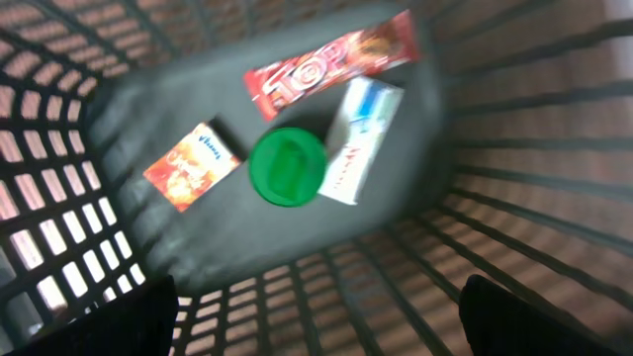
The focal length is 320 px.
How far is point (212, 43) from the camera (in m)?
0.289
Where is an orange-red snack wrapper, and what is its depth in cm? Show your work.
Pixel: (199, 162)
Opposite edges: (163, 193), (222, 142)
Size in pixels = √((222 - 163)² + (193 - 142)²) = 78 px
Actual size ≈ 7.2 cm
Depth = focal length × actual size / size in pixels = 320 × 7.2 / 78 = 29.5 cm
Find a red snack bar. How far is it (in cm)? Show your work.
Pixel: (368, 50)
Opposite edges: (251, 98), (413, 36)
Size in pixels = √((413 - 251)² + (98 - 36)²) = 173 px
Actual size ≈ 18.1 cm
Depth = focal length × actual size / size in pixels = 320 × 18.1 / 173 = 33.5 cm
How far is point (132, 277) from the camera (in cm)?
29.7
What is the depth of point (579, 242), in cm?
22.0
